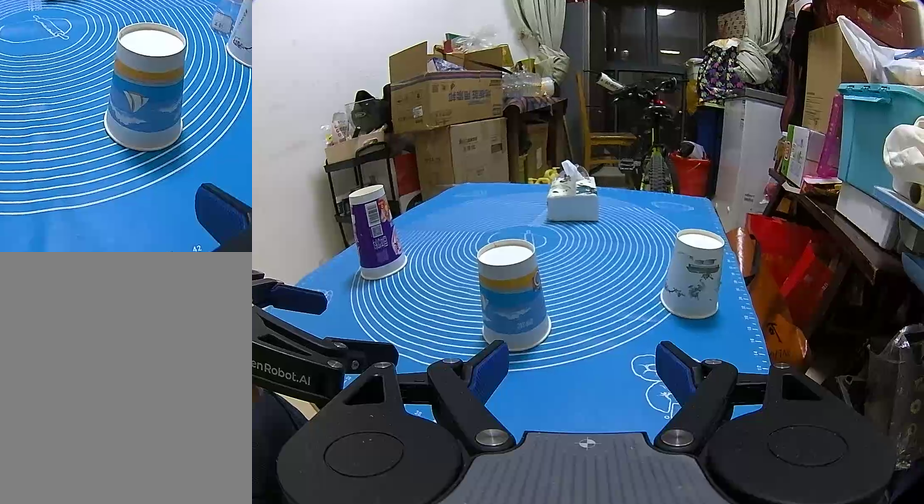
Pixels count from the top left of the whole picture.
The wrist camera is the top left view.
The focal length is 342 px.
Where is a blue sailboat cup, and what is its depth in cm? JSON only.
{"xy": [147, 93], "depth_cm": 24.7}
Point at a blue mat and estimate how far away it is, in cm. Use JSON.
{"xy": [39, 230], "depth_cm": 22.2}
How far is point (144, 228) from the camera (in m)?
0.222
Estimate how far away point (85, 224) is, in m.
0.226
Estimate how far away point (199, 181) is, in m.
0.250
